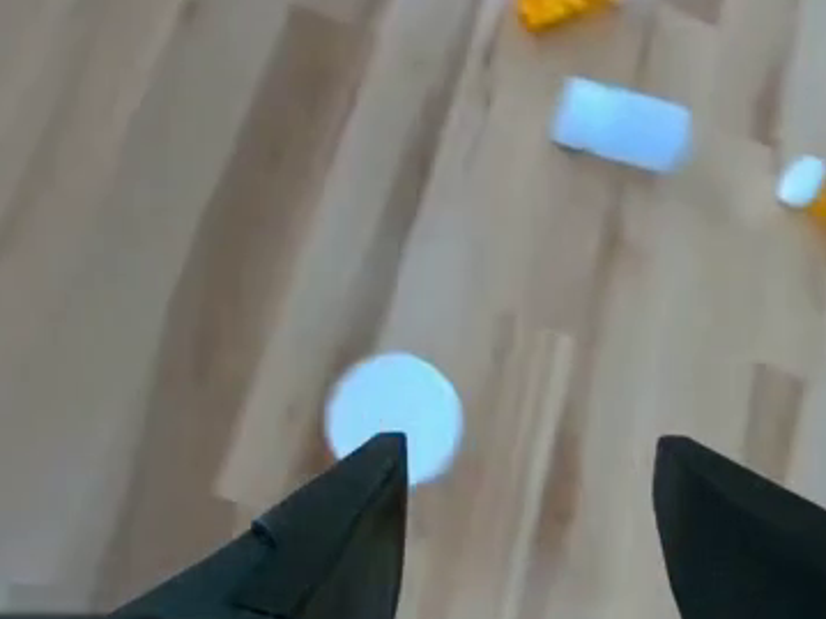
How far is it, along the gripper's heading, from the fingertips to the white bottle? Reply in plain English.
5.2 inches more.

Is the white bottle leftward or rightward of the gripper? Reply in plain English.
Left, that's it.

